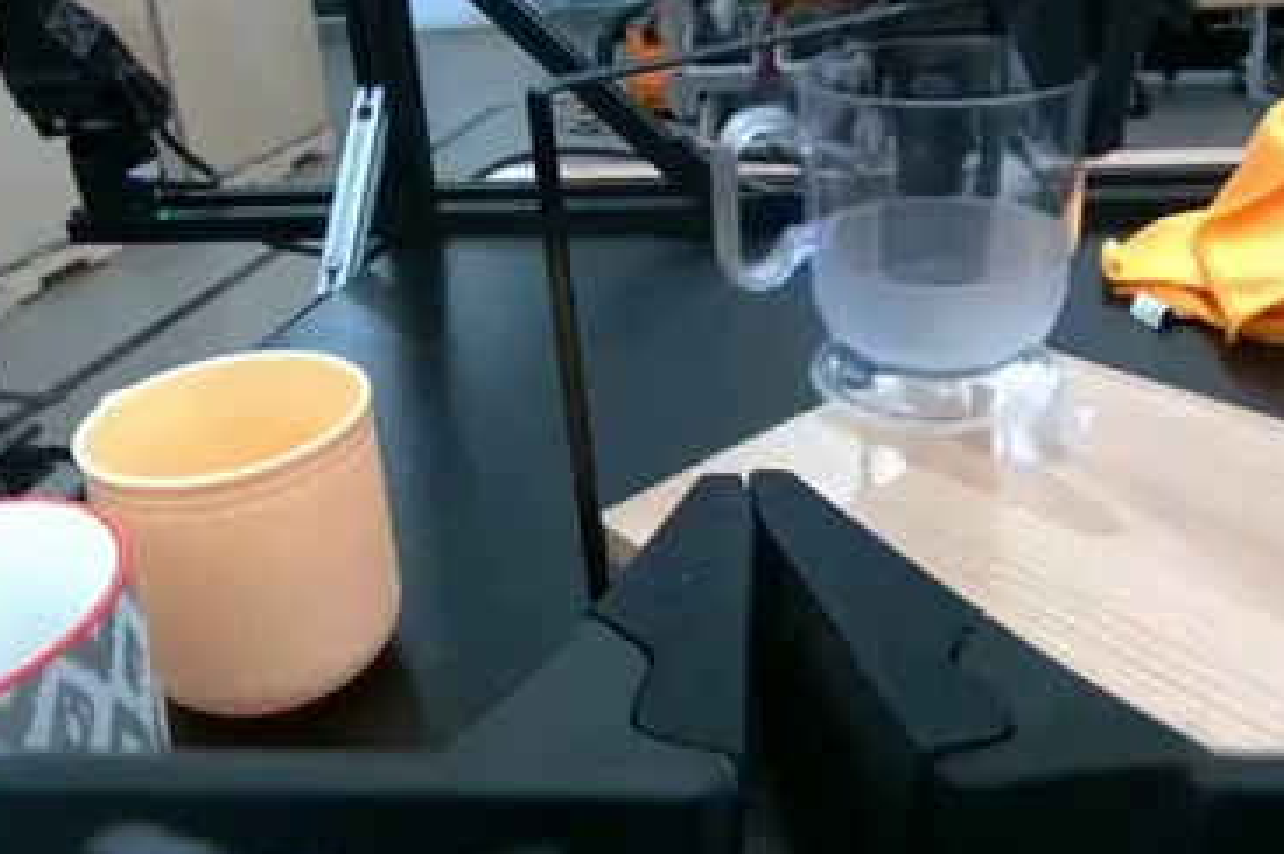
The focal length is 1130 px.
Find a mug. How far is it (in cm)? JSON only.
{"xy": [942, 145], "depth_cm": 26.4}
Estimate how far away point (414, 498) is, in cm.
46.0
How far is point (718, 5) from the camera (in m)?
2.291
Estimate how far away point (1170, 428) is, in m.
0.370
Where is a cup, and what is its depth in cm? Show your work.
Position in the image: (218, 442)
Opposite edges: (201, 363), (322, 695)
Apparent size = √((322 - 201)² + (695 - 363)²) = 353 px
Physical size ≈ 11.4 cm
Depth = focal length × physical size / apparent size = 1130 × 11.4 / 353 = 36.5 cm
